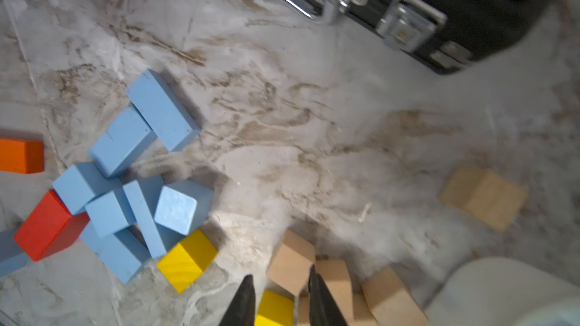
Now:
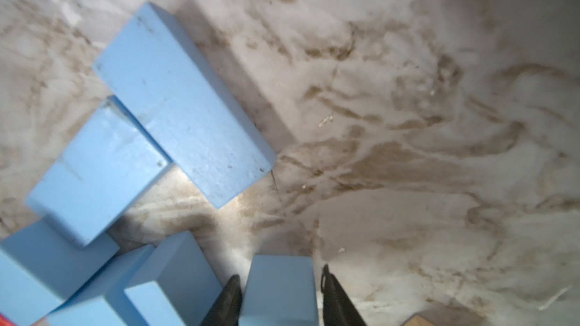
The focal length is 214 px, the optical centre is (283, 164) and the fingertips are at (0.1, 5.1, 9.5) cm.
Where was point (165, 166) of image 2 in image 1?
[149, 132]
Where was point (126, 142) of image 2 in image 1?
[134, 121]
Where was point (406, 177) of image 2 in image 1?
[263, 138]
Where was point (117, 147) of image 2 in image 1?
[130, 123]
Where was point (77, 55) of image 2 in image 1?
[120, 90]
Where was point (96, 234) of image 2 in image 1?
[114, 169]
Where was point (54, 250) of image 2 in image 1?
[95, 175]
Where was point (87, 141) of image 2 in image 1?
[118, 121]
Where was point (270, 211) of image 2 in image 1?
[200, 161]
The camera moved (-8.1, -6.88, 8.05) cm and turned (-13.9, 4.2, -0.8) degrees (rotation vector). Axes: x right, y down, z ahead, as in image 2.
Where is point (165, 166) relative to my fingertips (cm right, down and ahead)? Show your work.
Match in image 1: (149, 132)
Lens distortion: small
Corrected for the turn = (149, 132) rotated by (13.9, -4.2, 0.8) degrees = (116, 70)
Shift in y = 70 − 166 = -96 px
Pixels from centre = 70 − 164 = -94 px
Depth = (focal length × move down − pixels from centre × move ahead) ÷ shift = (214 × (-6.88) − (-94) × 8.05) ÷ (-96) = (-1472.32 − (-756.7)) ÷ (-96) = -715.62 ÷ (-96) = 7.5 cm
Right of the camera = (x − centre x) × depth ÷ focal length = (165 − 283) × 7.5 ÷ 214 = -4.1 cm
Down from the camera = (y − centre y) × depth ÷ focal length = (166 − 164) × 7.5 ÷ 214 = 0.1 cm
Offset = (right, down, depth) − fingertips = (-4.1, 0.1, 7.5) − (0.1, 5.1, 9.5) = (-4.2, -5.0, -2.0) cm
Between the fingers? no
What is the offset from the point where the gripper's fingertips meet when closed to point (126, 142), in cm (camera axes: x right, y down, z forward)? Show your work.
Match in image 1: (134, 121)
Lens distortion: small
Corrected for the turn = (134, 121) rotated by (13.9, -4.2, 0.8) degrees = (96, 56)
Shift in y = 56 − 142 = -86 px
Pixels from centre = 56 − 164 = -108 px
Depth = (focal length × move down − pixels from centre × move ahead) ÷ shift = (214 × (-6.88) − (-108) × 8.05) ÷ (-86) = (-1472.32 − (-869.4)) ÷ (-86) = -602.92 ÷ (-86) = 7.0 cm
Right of the camera = (x − centre x) × depth ÷ focal length = (126 − 283) × 7.0 ÷ 214 = -5.1 cm
Down from the camera = (y − centre y) × depth ÷ focal length = (142 − 164) × 7.0 ÷ 214 = -0.7 cm
Offset = (right, down, depth) − fingertips = (-5.1, -0.7, 7.0) − (0.1, 5.1, 9.5) = (-5.2, -5.8, -2.5) cm
Between the fingers? no
